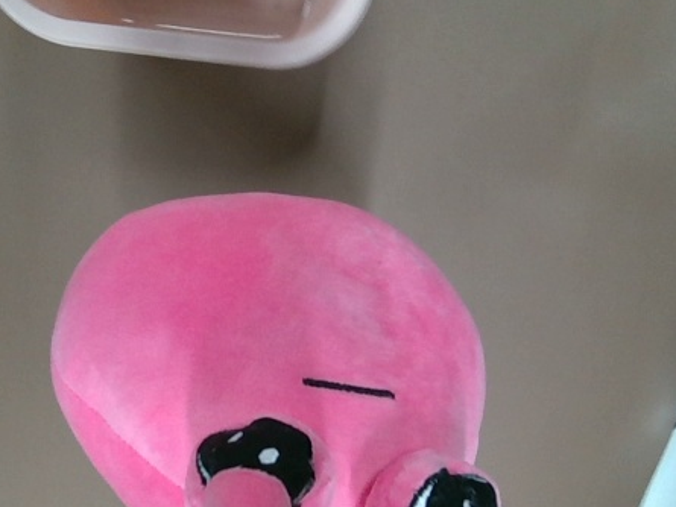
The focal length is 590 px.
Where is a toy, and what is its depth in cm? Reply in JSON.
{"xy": [263, 352], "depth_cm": 19.4}
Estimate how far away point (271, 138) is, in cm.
50.6
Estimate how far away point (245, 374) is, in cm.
19.0
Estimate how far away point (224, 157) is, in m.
0.510
